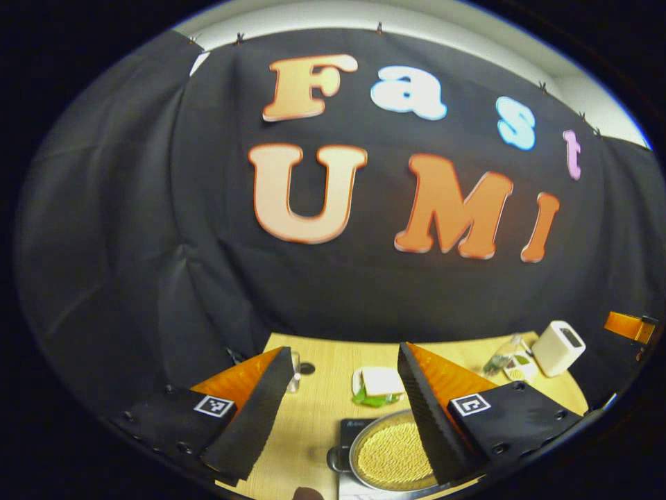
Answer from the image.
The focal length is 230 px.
By my estimate, the wooden tabletop at (321, 406) is 42.7 cm from the camera.
Pixel (268, 400) sits 9.5 cm from the camera.
Looking through the camera, pixel (417, 322) is about 69.4 cm away.
